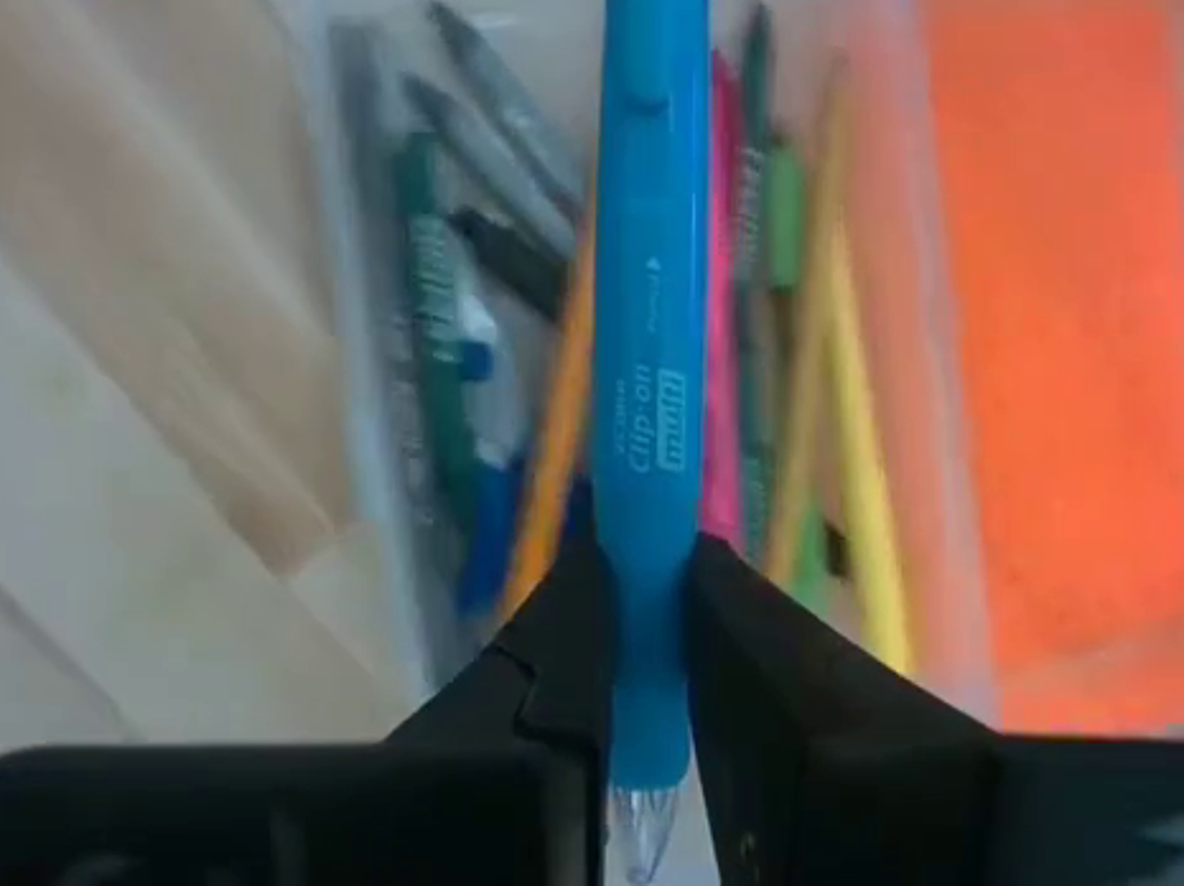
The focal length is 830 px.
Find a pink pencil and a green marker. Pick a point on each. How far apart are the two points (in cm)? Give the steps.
Pink pencil: at (721, 482), depth ≈ 18.9 cm
Green marker: at (429, 238), depth ≈ 18.1 cm
Offset in the image plane ≈ 8.5 cm
Depth offset = 18.9 − 18.1 = 0.8 cm
Straight-line distance = √(offset in the image plane² + depth offset²) = √(8.5² + 0.8²) = 8.5 cm
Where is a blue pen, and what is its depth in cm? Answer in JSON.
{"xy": [653, 85], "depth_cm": 8.7}
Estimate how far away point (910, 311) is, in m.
0.195
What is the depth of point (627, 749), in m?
0.095
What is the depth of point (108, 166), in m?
0.177
